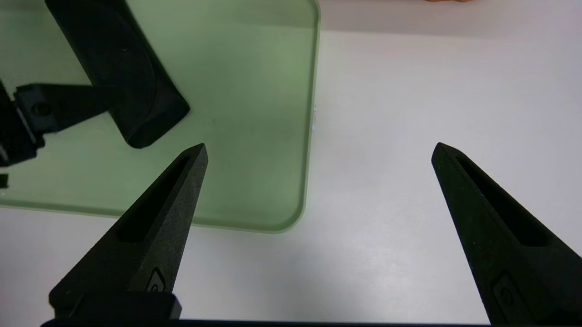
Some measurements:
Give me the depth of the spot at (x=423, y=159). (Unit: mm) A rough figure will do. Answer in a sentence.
The camera is 321 millimeters from the spot at (x=423, y=159).
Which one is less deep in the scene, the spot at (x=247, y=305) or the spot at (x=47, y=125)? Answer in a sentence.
The spot at (x=47, y=125) sits closer.
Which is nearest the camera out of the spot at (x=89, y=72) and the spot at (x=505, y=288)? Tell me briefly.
The spot at (x=505, y=288).
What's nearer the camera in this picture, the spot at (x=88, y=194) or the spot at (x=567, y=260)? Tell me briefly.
Looks like the spot at (x=567, y=260).
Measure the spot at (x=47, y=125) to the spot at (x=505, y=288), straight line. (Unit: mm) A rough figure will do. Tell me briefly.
~226 millimeters
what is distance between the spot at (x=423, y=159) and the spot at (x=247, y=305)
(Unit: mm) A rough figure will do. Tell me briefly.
Approximately 251 millimeters.
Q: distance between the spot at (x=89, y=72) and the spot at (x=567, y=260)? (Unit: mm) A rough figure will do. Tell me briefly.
383 millimeters or so.
